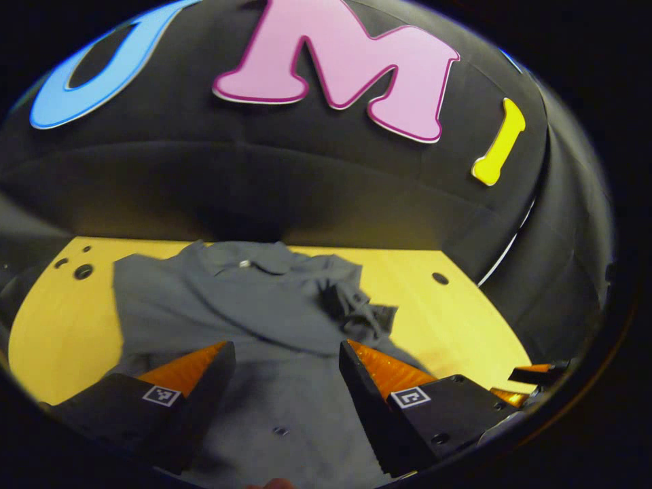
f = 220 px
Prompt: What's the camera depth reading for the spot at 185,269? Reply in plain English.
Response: The spot at 185,269 sits 28.5 cm from the camera.

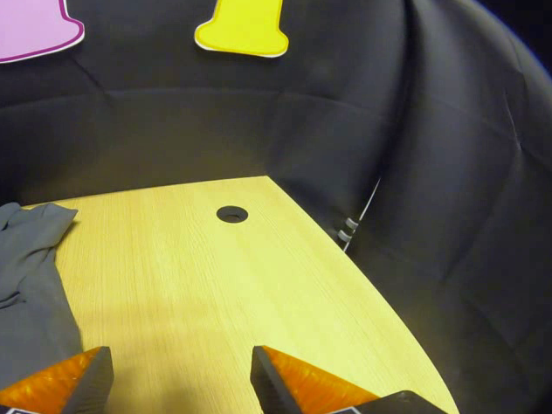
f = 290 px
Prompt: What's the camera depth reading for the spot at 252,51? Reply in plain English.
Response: The spot at 252,51 sits 39.6 cm from the camera.

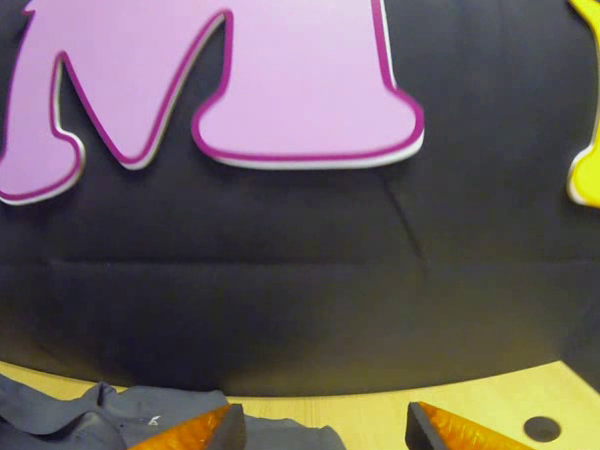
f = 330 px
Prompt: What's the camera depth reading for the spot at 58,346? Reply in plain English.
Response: The spot at 58,346 sits 29.7 cm from the camera.

